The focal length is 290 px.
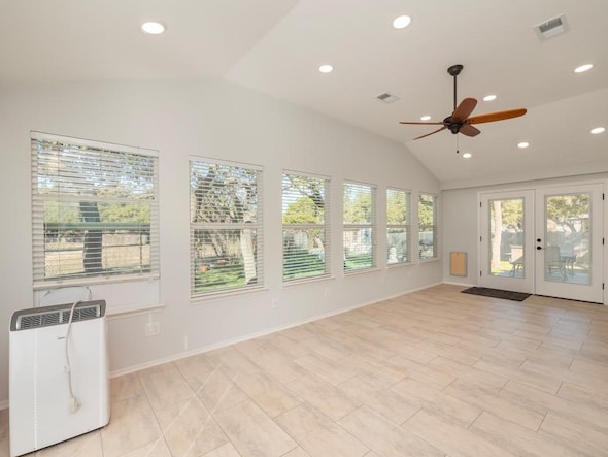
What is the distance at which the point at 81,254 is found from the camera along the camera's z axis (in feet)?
8.64

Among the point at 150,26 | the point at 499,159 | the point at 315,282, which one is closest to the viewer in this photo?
the point at 150,26

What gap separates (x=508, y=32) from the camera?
97.5 inches

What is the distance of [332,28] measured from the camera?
2.44 metres

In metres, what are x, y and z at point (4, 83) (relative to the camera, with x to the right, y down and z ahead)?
(-2.30, -1.11, 2.31)

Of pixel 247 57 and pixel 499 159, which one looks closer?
pixel 247 57

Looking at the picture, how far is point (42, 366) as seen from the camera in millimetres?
1843

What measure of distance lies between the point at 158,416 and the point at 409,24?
362 cm

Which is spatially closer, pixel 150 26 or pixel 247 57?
pixel 150 26

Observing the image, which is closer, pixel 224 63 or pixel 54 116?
pixel 54 116

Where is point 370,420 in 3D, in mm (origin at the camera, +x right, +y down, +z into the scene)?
(475, 1365, 2003)

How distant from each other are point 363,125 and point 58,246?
4.31 meters

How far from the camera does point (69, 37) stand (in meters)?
2.08

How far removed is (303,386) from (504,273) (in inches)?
222

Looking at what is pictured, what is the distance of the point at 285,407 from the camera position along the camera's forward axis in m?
2.18

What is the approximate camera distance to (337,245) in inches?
180

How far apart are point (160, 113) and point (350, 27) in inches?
79.2

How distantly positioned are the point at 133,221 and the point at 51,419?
1636mm

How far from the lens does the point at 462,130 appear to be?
10.5ft

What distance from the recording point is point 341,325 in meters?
4.03

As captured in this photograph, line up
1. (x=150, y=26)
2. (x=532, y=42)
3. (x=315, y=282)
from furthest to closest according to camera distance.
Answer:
(x=315, y=282)
(x=532, y=42)
(x=150, y=26)

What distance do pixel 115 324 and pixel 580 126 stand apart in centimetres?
652

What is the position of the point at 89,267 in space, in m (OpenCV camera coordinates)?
(-1.95, 0.36, 2.67)
